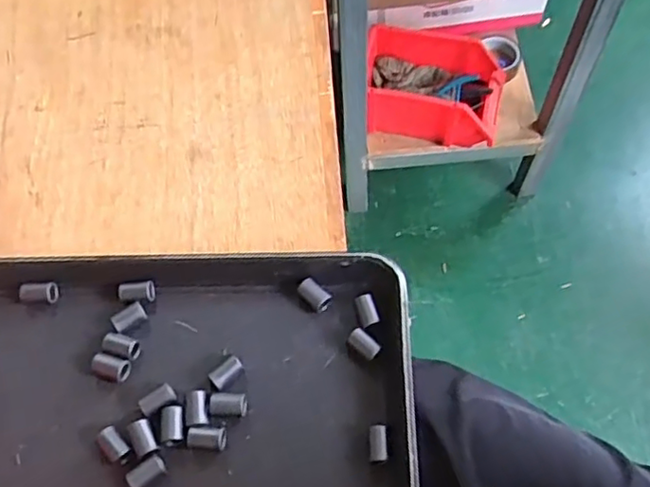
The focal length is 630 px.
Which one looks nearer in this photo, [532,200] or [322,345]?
[322,345]

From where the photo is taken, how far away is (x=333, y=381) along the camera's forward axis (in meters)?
0.38

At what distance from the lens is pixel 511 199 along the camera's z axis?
1.30 m

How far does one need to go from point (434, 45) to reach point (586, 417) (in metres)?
0.72

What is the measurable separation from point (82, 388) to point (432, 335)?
2.806 feet

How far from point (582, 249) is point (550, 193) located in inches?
5.01

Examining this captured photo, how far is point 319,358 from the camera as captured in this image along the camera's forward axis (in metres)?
0.39

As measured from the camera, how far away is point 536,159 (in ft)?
3.92

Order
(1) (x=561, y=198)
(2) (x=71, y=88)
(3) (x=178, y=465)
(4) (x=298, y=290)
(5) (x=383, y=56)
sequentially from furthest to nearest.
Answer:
(1) (x=561, y=198), (5) (x=383, y=56), (2) (x=71, y=88), (4) (x=298, y=290), (3) (x=178, y=465)

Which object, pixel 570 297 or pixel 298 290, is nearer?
pixel 298 290

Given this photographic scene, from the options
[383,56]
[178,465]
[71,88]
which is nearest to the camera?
[178,465]

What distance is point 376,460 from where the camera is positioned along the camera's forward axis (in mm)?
353

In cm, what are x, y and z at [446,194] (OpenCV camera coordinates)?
(25.4, -10.2, 131.0)

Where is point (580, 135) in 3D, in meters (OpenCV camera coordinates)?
(0.508, -0.216, 1.248)

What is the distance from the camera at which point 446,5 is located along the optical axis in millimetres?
1151

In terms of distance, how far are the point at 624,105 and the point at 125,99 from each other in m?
1.18

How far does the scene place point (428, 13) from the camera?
116.1 cm

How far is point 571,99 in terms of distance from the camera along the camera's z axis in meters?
1.02

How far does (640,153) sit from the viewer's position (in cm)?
131.8

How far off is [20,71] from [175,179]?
0.18 metres

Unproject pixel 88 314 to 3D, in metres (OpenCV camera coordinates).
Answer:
(-0.156, 0.047, 0.414)

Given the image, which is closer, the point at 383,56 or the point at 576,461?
the point at 576,461

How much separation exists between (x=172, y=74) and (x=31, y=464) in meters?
0.31
